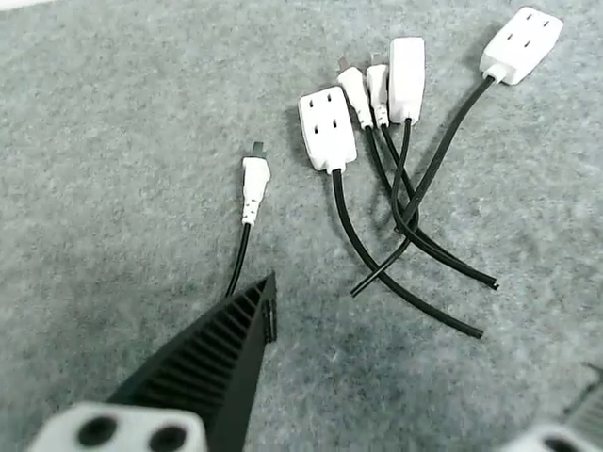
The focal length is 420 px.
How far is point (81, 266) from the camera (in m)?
0.259
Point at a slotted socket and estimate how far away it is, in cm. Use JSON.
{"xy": [326, 129], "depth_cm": 25.5}
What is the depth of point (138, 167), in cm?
28.8
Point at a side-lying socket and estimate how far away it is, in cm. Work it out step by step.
Pixel: (407, 67)
Endpoints: (407, 37), (407, 118)
Size in pixels = 118 − 37 = 81 px
Actual size ≈ 5.1 cm
Distance from the camera = focal length × actual size / size in pixels = 420 × 5.1 / 81 = 26.4 cm
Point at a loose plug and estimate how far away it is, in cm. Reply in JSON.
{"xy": [253, 177], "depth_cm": 25.0}
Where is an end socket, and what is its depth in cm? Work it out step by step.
Pixel: (521, 31)
Endpoints: (501, 28), (538, 64)
Size in pixels = √((538 − 501)² + (64 − 28)²) = 52 px
Actual size ≈ 3.3 cm
Distance from the camera = focal length × actual size / size in pixels = 420 × 3.3 / 52 = 26.7 cm
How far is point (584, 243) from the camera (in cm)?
22.1
